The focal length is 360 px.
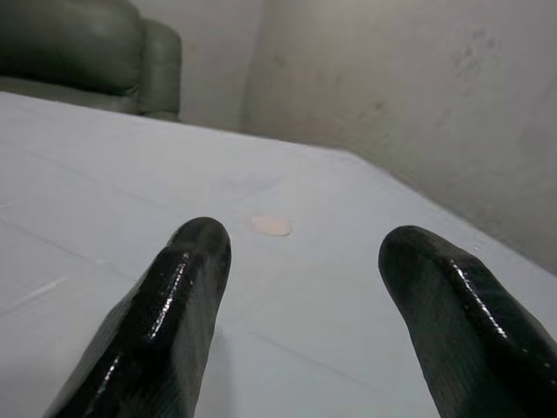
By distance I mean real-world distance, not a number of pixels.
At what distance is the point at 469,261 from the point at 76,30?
1.19 metres

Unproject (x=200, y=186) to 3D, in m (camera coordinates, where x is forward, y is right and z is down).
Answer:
(0.419, -0.094, -0.027)

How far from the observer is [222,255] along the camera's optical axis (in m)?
0.09

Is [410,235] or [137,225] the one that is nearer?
[410,235]

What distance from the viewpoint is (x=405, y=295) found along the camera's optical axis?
0.09 meters

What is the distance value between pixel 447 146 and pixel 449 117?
0.223 feet

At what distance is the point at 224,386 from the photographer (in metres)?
0.18

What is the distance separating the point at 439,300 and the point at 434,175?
826 mm

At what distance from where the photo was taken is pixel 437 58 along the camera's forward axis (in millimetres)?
806

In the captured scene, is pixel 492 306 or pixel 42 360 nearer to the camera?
pixel 492 306

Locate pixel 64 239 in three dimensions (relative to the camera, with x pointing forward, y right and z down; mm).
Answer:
(258, -158, 22)

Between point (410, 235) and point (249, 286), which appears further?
point (249, 286)

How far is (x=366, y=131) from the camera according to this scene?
0.92 metres

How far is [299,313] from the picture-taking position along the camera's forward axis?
0.26 meters

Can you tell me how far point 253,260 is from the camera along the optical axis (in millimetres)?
304

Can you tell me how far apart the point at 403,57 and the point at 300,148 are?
0.36 m

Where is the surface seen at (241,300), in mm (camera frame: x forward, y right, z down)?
(252, -27, 65)

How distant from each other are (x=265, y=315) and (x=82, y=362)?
0.635 ft

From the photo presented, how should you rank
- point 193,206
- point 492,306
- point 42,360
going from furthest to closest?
point 193,206, point 42,360, point 492,306

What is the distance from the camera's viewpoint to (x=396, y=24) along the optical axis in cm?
85.5

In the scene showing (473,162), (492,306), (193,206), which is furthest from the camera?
(473,162)

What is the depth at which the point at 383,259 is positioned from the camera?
0.10 metres

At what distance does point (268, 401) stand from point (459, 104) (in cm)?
81.8
